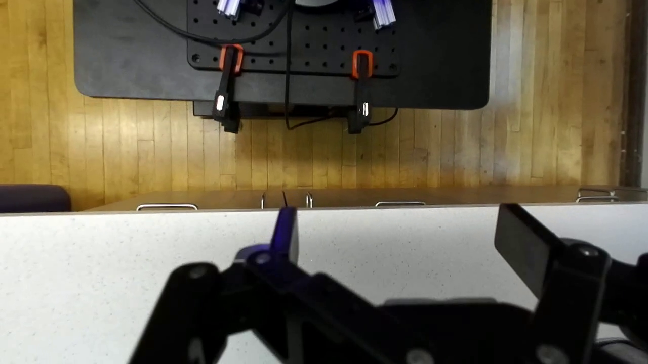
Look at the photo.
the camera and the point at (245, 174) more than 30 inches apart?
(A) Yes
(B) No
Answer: (A)
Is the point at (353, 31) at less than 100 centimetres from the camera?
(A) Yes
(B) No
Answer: (A)
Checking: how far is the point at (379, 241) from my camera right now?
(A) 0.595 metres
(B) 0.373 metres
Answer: (A)
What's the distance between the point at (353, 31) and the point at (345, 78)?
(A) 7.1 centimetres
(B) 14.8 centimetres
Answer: (A)
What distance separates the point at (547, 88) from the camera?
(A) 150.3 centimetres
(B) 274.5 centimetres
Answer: (A)
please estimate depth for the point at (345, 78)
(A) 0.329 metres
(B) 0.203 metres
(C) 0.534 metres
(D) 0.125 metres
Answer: (C)
